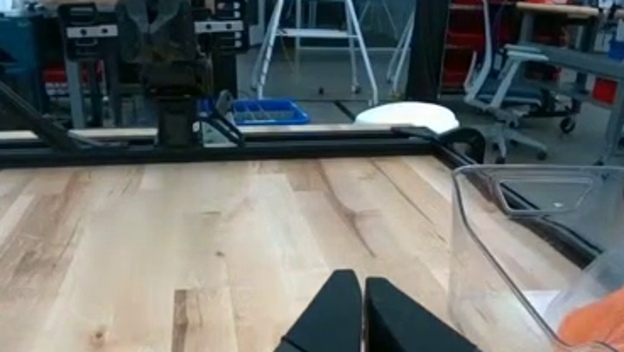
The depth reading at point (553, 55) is 343.3 cm.
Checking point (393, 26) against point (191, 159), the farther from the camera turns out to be point (393, 26).
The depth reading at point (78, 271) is 45.3 cm.
